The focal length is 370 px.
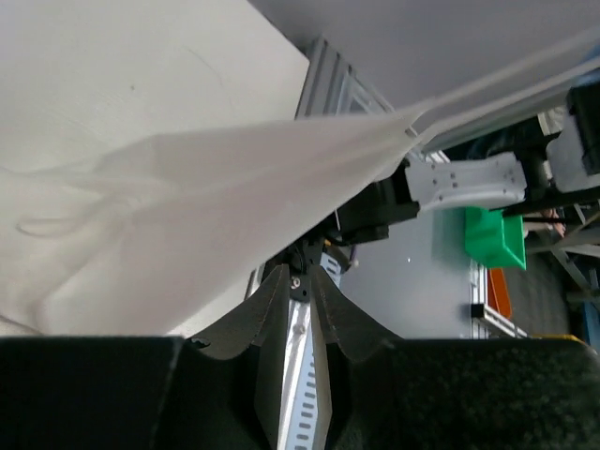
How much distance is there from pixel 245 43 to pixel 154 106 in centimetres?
17.2

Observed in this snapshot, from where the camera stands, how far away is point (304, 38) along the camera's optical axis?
58.8cm

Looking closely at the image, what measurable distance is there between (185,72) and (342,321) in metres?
0.381

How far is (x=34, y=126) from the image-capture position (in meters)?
0.284

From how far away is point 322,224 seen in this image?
0.407m

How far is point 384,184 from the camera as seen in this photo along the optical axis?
0.356 meters

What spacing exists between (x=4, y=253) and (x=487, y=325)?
0.844 metres

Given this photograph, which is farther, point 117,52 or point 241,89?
point 241,89

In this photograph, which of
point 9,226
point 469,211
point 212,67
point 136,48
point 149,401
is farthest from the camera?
point 469,211

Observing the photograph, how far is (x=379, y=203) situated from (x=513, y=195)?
144 millimetres

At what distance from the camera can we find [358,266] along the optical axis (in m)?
0.531

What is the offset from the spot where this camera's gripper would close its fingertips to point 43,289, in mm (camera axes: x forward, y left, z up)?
(116, 187, -25)

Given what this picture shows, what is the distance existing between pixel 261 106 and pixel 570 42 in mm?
459

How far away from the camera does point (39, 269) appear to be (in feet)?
0.874

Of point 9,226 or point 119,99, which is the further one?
point 119,99

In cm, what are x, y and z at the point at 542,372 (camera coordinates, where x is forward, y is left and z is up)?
(3.2, -2.1, -1.3)

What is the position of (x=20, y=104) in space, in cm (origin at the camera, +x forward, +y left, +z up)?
(28.0, 21.7, 9.7)

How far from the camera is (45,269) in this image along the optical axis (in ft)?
0.881

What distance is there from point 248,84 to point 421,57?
11.83 inches

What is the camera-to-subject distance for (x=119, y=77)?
0.339 m

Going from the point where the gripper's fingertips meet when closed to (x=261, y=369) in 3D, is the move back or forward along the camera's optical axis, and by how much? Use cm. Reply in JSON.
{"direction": "back", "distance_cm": 8.1}

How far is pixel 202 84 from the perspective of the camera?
1.320ft

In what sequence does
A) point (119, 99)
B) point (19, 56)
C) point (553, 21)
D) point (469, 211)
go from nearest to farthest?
point (19, 56), point (119, 99), point (553, 21), point (469, 211)

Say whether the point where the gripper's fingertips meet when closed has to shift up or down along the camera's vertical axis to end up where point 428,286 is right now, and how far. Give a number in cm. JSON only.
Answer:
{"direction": "down", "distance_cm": 8.3}

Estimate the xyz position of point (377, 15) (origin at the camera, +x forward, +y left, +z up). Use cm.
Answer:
(53.3, -11.0, 31.5)

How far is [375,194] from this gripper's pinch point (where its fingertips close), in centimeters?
22.1

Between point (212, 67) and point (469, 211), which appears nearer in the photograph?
point (212, 67)
